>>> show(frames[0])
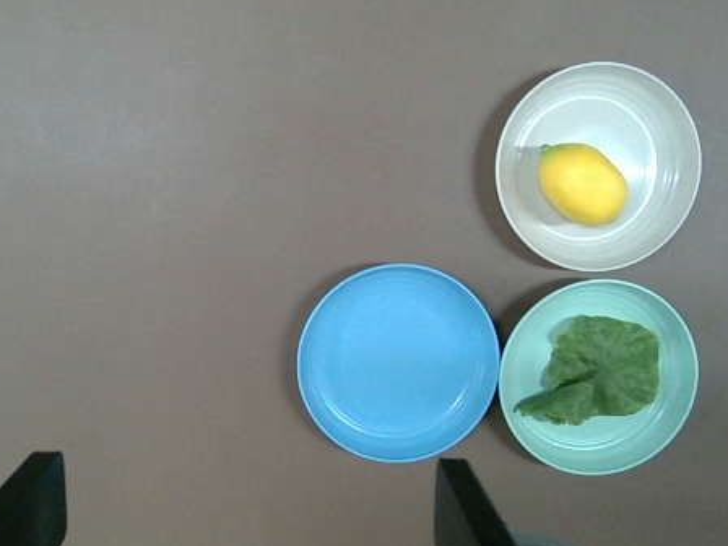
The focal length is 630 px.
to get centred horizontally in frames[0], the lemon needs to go left.
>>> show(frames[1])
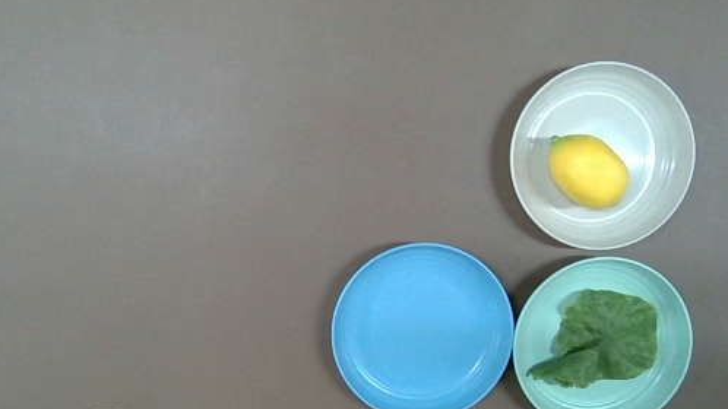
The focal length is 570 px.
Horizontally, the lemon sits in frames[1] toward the right.
